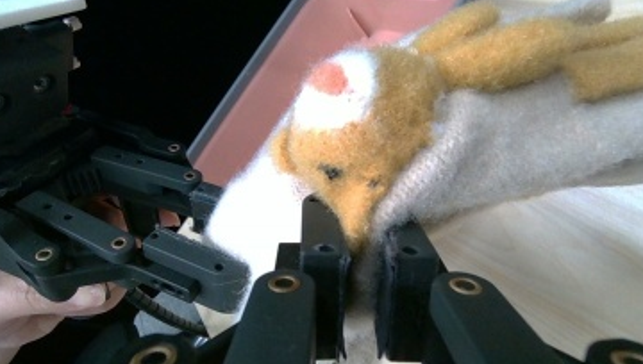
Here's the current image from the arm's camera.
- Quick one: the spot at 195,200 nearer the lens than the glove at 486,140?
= Nope.
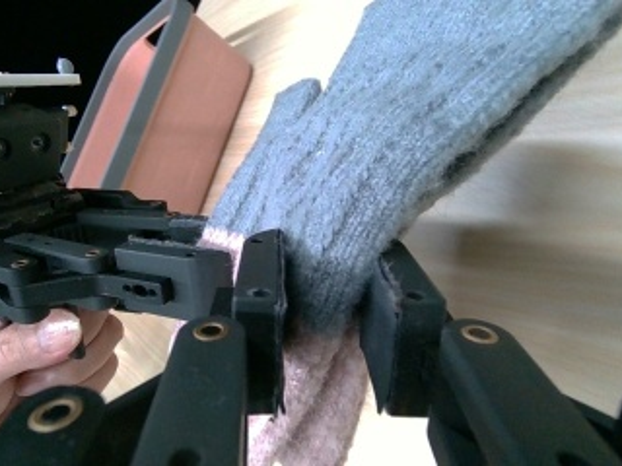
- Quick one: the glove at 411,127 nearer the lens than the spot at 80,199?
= Yep.
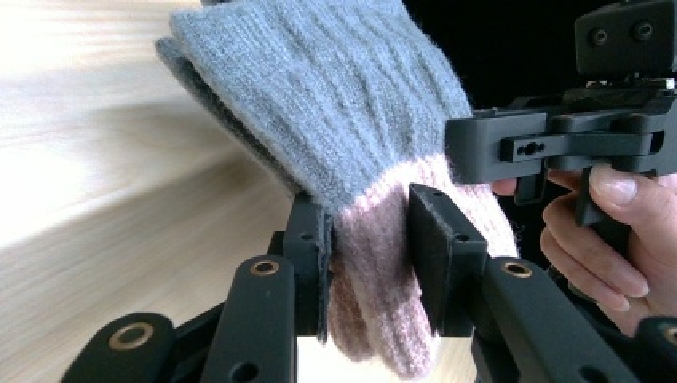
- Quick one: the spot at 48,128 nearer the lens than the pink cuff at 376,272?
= Nope.
